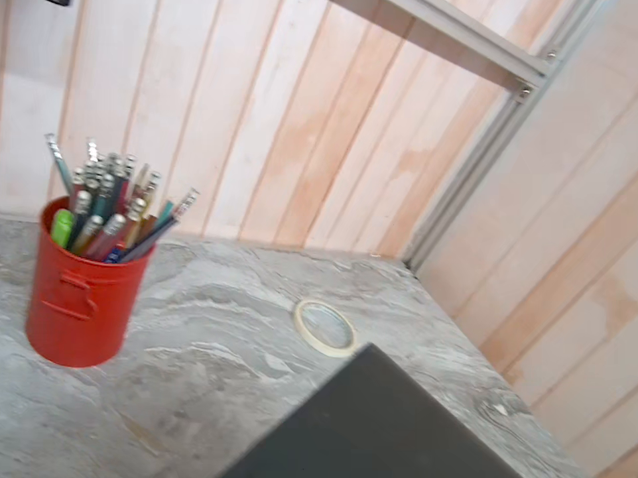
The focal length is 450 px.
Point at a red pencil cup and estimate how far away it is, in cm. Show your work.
Position in the image: (82, 293)
Opposite edges: (35, 271), (133, 304)
Size in the image = sqrt((133 - 35)^2 + (304 - 271)^2) = 103 px
Actual size ≈ 8.2 cm
Distance from the camera = focal length * actual size / size in the image = 450 * 8.2 / 103 = 35.8 cm
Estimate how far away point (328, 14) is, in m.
0.56
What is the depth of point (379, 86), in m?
0.66
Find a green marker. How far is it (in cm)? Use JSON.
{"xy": [64, 218], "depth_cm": 32.8}
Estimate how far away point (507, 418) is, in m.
0.61
